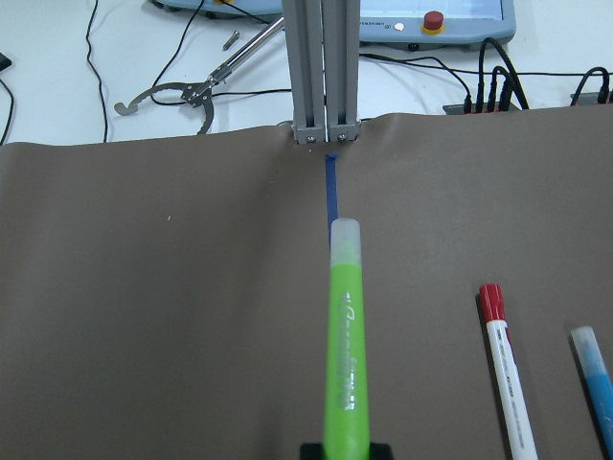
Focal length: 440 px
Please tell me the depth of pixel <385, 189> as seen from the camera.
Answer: 17.2 inches, roughly.
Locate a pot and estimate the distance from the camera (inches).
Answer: This photo doesn't show any pot.
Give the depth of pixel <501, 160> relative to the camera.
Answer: It's 17.5 inches away.
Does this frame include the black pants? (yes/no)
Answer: no
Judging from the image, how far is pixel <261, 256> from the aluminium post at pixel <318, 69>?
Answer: 7.0 inches
